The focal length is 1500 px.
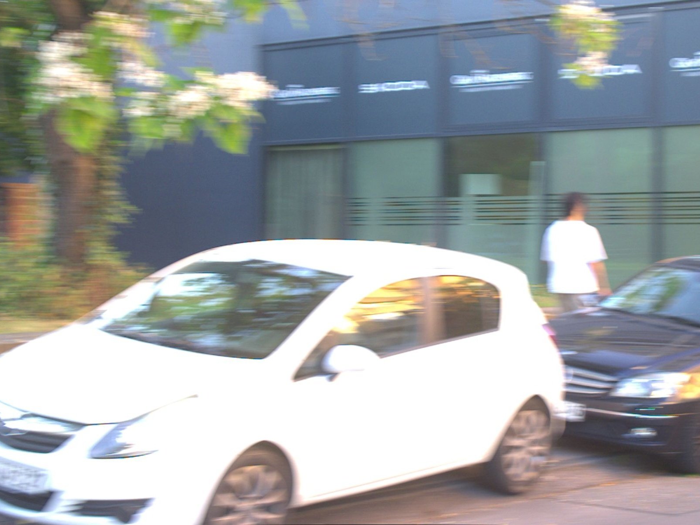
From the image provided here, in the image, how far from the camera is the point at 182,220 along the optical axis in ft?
83.2

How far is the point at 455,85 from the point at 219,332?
13.8m

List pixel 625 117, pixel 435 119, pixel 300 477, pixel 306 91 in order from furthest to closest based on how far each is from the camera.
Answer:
1. pixel 306 91
2. pixel 435 119
3. pixel 625 117
4. pixel 300 477

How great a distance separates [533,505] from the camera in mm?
9259

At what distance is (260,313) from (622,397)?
2.67 meters

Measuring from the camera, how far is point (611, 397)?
1032 centimetres

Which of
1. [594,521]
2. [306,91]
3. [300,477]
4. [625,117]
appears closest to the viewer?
[300,477]

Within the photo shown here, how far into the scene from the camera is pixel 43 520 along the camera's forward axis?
709cm

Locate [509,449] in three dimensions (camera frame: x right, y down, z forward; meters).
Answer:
(0.96, 1.12, 9.02)

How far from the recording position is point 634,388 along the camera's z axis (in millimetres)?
10226

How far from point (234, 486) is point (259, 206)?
17.3 m

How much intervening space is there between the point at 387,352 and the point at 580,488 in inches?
84.5

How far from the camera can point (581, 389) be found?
10379mm

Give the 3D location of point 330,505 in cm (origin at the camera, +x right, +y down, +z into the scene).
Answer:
(-10, 125, 780)

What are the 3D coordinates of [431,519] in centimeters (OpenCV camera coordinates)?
(47, 147, 864)

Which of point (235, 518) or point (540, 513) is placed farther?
point (540, 513)

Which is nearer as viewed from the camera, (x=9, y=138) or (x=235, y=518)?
(x=235, y=518)

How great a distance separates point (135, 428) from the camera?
23.0 ft

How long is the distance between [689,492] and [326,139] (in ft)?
46.5

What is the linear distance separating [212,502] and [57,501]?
729mm

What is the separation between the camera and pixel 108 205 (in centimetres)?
1420

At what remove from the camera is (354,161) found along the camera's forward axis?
26.9m
